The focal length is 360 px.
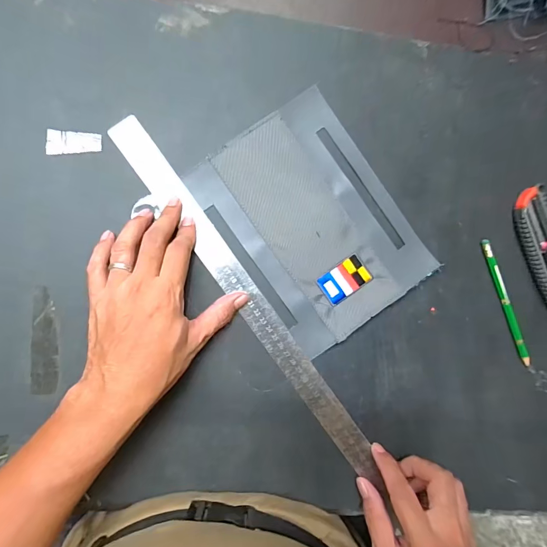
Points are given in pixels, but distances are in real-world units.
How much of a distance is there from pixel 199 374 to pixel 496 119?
0.407m

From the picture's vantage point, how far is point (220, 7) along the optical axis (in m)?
0.342

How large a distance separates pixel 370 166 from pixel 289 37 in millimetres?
149

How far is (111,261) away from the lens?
0.296 m

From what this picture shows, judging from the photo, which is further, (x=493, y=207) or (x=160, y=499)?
(x=493, y=207)

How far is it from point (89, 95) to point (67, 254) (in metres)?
0.150

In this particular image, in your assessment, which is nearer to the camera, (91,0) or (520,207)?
(91,0)

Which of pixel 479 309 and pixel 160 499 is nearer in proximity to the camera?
pixel 160 499

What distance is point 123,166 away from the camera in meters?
0.336

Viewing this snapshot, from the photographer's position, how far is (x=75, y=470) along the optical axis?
25.1 cm

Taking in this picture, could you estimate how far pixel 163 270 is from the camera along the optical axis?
0.968ft

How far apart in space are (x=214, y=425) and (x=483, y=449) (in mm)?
279

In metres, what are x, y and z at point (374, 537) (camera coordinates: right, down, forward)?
(0.093, 0.242, 0.327)

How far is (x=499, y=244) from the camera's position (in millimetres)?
375

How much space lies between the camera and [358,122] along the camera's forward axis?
36.4 cm

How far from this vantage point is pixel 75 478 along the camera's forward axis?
0.828 feet

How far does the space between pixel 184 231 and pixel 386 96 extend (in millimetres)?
249

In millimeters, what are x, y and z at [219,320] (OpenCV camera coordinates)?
(-49, 42, 321)

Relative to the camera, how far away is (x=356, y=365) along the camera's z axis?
355mm

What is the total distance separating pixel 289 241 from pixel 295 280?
39mm

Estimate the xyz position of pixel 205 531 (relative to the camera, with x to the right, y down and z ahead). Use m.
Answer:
(-0.054, 0.206, 0.284)
